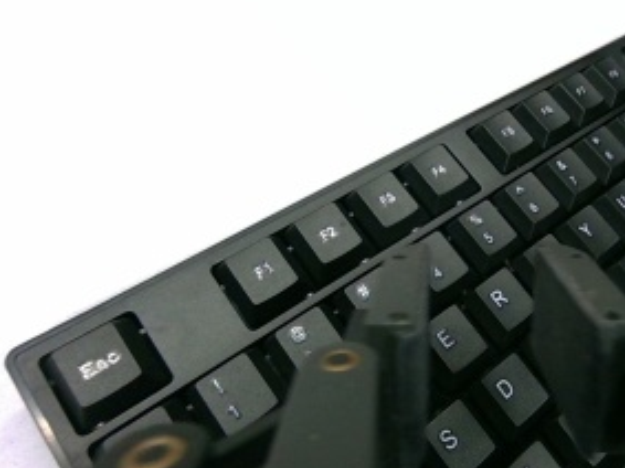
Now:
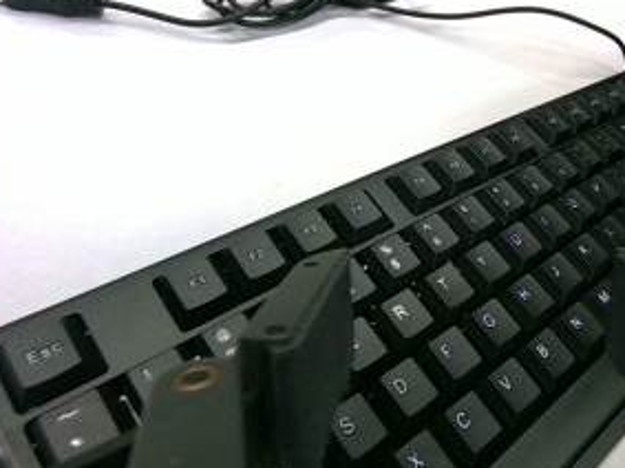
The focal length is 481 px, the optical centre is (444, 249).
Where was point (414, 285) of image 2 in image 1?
[509, 264]
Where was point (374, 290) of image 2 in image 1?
[466, 271]
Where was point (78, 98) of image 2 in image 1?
[102, 39]
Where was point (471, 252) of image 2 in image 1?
[573, 220]
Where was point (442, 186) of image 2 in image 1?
[534, 137]
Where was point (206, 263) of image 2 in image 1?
[270, 245]
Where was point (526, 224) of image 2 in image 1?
out of view
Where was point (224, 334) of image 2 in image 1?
[300, 332]
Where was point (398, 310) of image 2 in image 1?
[496, 295]
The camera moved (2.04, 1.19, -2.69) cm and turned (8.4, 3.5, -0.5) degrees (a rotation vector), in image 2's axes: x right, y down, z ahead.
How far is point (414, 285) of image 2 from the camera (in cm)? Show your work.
In image 1: (509, 264)
Lens distortion: small
With the camera's turn undone = (509, 264) rotated by (-8.4, -3.5, 0.5) degrees = (480, 336)
Disparity in x = 480 - 414 = 66 px
Pixels from centre = 480 - 444 = 36 px
Depth = (focal length * move right - pixels from centre * move ahead) / disparity = (481 * 2.04 - 36 * (-2.69)) / 66 = (981.24 - (-96.84)) / 66 = 1078.08 / 66 = 16.3 cm
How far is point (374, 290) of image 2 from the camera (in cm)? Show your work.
In image 1: (466, 271)
Lens distortion: small
With the camera's turn undone = (466, 271) rotated by (-8.4, -3.5, 0.5) degrees = (436, 343)
Disparity in x = 436 - 374 = 62 px
Pixels from centre = 436 - 444 = -8 px
Depth = (focal length * move right - pixels from centre * move ahead) / disparity = (481 * 2.04 - (-8) * (-2.69)) / 62 = (981.24 - 21.52) / 62 = 959.72 / 62 = 15.5 cm
